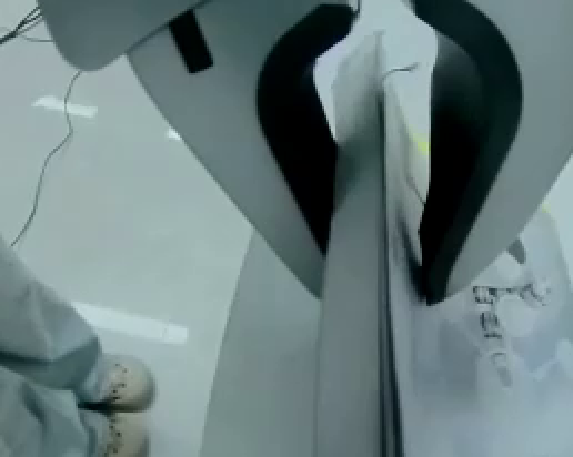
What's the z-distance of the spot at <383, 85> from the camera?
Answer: 131 millimeters
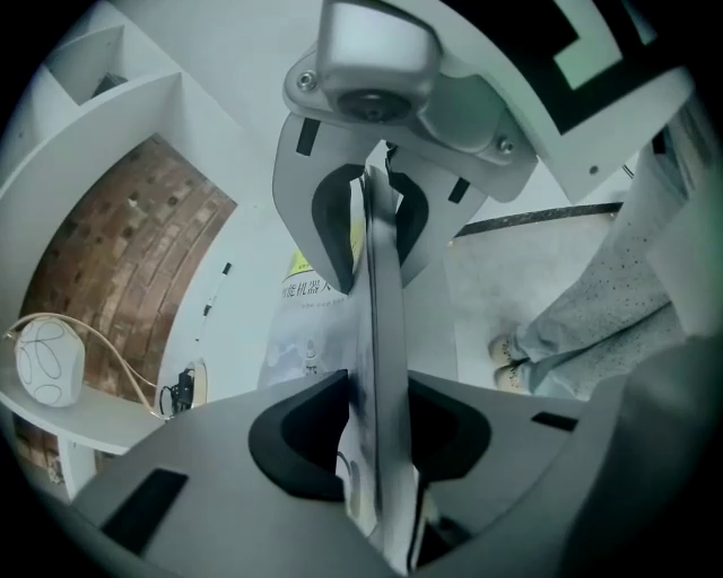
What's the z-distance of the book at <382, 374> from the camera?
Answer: 59 millimeters
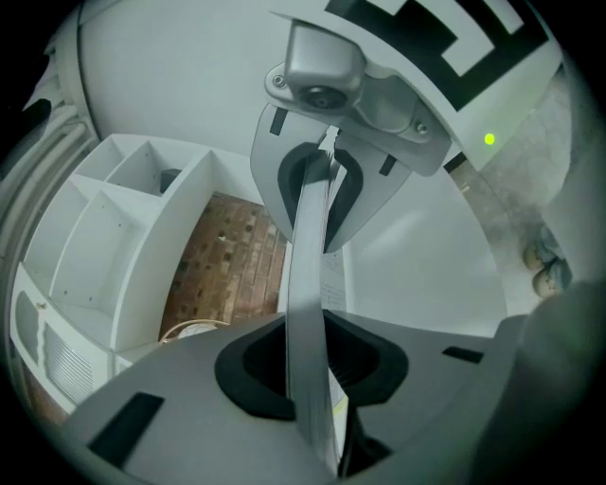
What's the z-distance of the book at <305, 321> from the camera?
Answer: 75 millimeters
